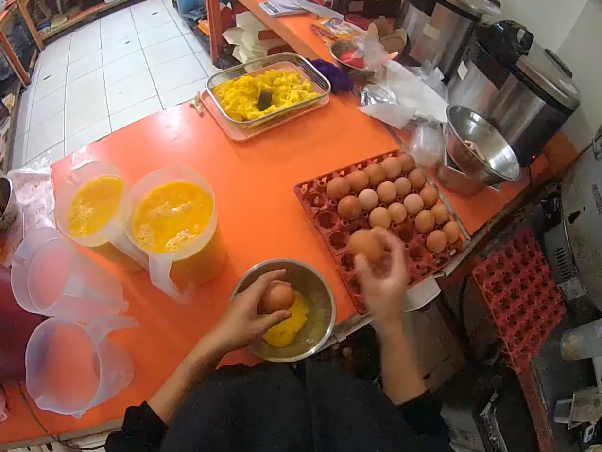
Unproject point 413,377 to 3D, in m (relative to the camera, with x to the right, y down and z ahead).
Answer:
(0.178, 0.230, 0.395)

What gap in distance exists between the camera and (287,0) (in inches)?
40.44

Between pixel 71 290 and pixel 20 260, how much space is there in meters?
0.156

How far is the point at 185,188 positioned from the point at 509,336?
0.764 meters

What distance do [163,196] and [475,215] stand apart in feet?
2.462

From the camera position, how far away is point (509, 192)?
0.769m

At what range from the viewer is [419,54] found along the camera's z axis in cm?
85.5

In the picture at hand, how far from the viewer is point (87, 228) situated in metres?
0.365

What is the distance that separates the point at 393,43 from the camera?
81.4 cm

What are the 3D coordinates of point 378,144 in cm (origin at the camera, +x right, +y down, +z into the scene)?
(19.1, -19.7, 69.7)

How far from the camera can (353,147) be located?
0.687 meters

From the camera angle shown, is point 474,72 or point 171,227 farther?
point 474,72

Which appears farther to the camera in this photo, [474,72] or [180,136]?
[180,136]

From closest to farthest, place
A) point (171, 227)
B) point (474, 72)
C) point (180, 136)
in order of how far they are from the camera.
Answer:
point (171, 227) → point (474, 72) → point (180, 136)

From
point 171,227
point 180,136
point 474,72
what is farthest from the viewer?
point 180,136

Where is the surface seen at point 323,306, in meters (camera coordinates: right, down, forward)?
(0.042, 0.144, 0.524)

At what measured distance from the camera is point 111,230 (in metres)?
0.350

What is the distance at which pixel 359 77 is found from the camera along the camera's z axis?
79.7 centimetres

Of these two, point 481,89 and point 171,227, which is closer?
point 171,227

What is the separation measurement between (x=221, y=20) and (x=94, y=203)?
6.259 ft

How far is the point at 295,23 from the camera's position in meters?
0.996

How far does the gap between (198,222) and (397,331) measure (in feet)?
1.050

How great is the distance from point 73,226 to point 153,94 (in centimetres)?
189.1
